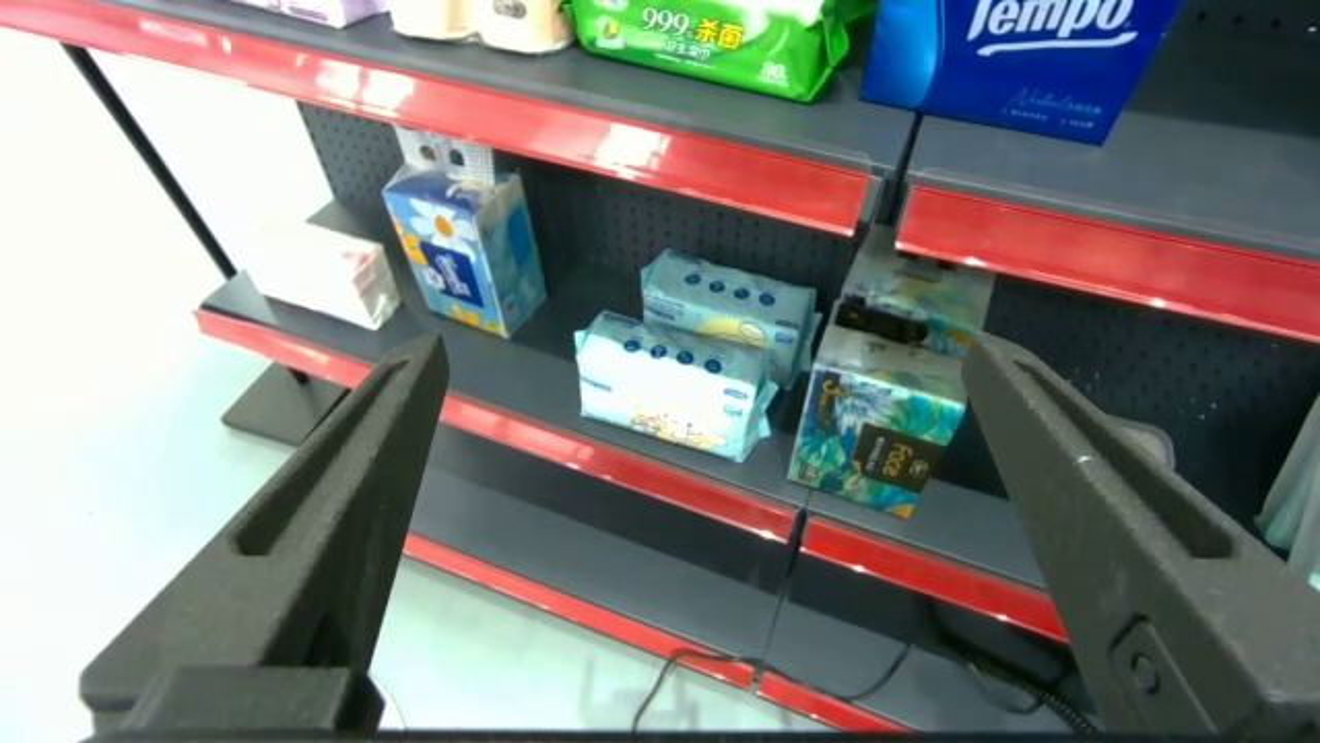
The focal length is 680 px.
(1) Going left to right through the image, is the green tissue pack @ [757, 44] the first of the green tissue pack @ [757, 44] and the blue pack @ [1028, 65] you would count?
Solution: yes
(2) To make space for a caption beside the green tissue pack @ [757, 44], away from the blue pack @ [1028, 65], should the image be padded on the right or left edge?
Solution: left
